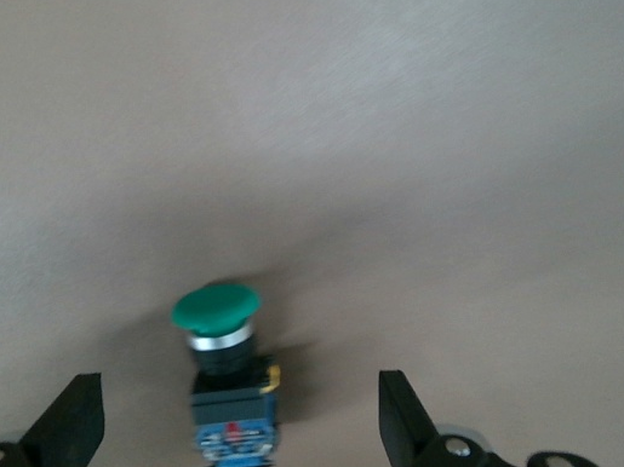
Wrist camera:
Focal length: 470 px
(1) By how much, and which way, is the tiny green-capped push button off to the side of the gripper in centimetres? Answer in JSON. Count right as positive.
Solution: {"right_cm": -1.5}
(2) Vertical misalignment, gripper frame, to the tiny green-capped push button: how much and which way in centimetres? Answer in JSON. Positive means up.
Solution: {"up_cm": 0.9}
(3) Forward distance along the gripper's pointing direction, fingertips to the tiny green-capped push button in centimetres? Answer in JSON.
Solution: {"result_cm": 4.7}
